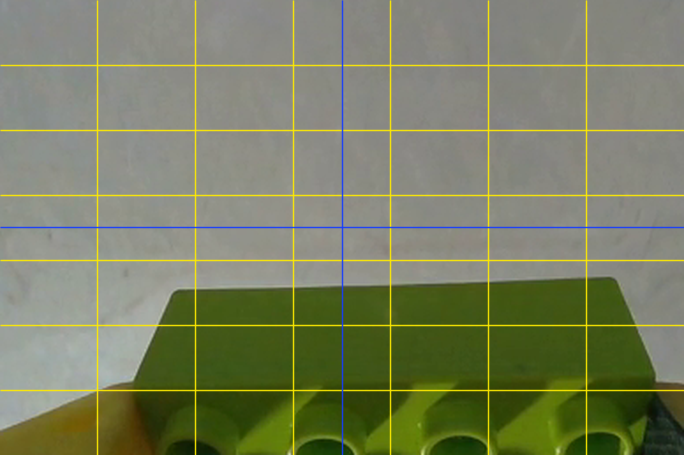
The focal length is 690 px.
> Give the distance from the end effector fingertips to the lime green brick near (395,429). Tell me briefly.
The lime green brick near (395,429) sits 0.3 in from the gripper's fingertips.
